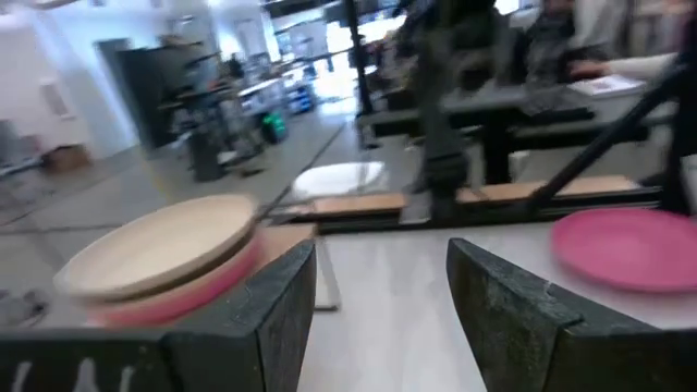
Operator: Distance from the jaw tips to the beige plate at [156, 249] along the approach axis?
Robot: I'd say 26.2 centimeters.
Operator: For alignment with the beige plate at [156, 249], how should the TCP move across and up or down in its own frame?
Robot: Move the gripper 23.6 centimeters to the left and 13.7 centimeters down.
